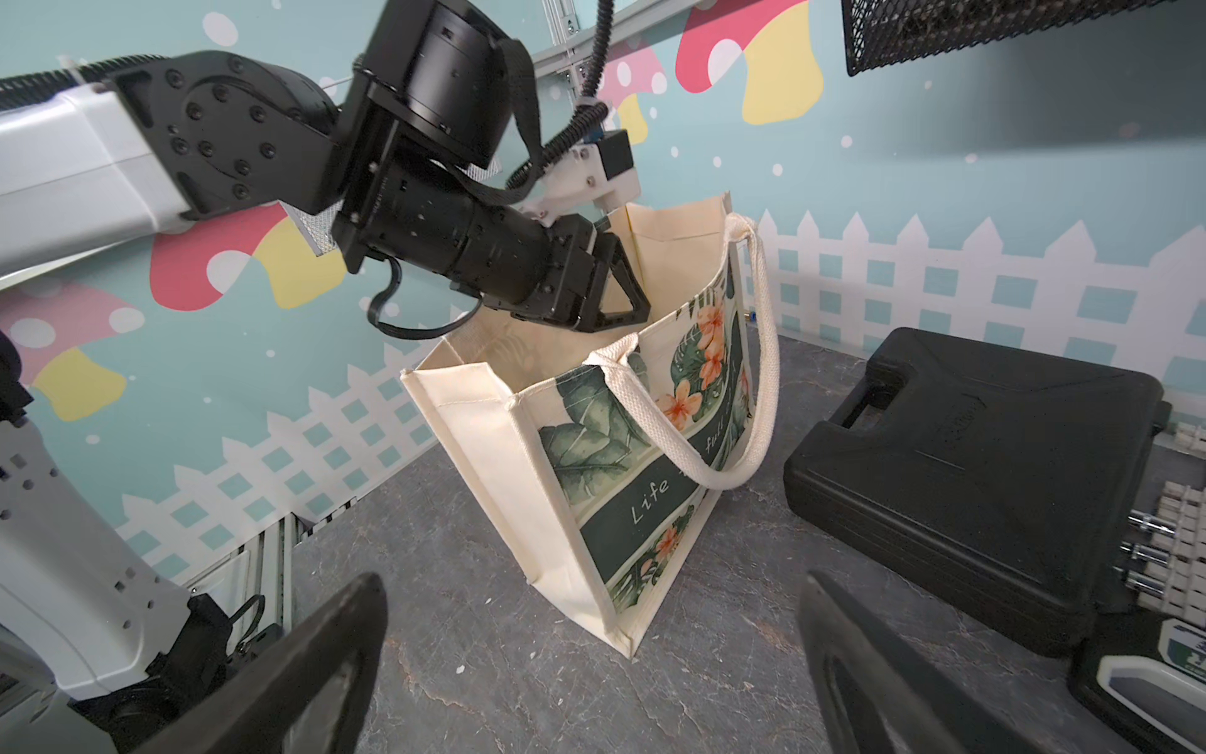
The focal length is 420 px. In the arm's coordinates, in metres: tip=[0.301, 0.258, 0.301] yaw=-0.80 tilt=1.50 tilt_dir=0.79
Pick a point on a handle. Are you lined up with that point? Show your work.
Handle: at (769, 366)
Going straight down, the gripper lands: below the picture
Offset right in the picture ≈ 0.111 m
Offset up in the picture ≈ 0.246 m
Picture right, in the arm's axes = (cos(yaw), sin(yaw)) = (cos(-0.80), sin(-0.80)) = (0.697, -0.717)
Picture up, in the arm's axes = (-sin(yaw), cos(yaw)) = (0.717, 0.697)
Move = offset right × picture right + offset up × picture up = 0.111 × (0.697, -0.717) + 0.246 × (0.717, 0.697) = (0.254, 0.092) m
Target = tip + move = (0.301, 0.258) + (0.254, 0.092) = (0.555, 0.350) m
Length of the move = √(0.254² + 0.092²) = 0.270 m
Lined up (within 0.02 m)? 0.270 ≥ 0.02, so no
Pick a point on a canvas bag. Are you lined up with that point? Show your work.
Canvas bag: at (497, 470)
Going straight down, the gripper lands: below the picture
Offset right in the picture ≈ -0.111 m
Offset up in the picture ≈ 0.179 m
Picture right, in the arm's axes = (cos(yaw), sin(yaw)) = (cos(-0.80), sin(-0.80)) = (0.697, -0.717)
Picture up, in the arm's axes = (-sin(yaw), cos(yaw)) = (0.717, 0.697)
Move = offset right × picture right + offset up × picture up = -0.111 × (0.697, -0.717) + 0.179 × (0.717, 0.697) = (0.051, 0.204) m
Target = tip + move = (0.301, 0.258) + (0.051, 0.204) = (0.352, 0.462) m
Length of the move = √(0.051² + 0.204²) = 0.210 m
Lined up (within 0.02 m)? 0.210 ≥ 0.02, so no
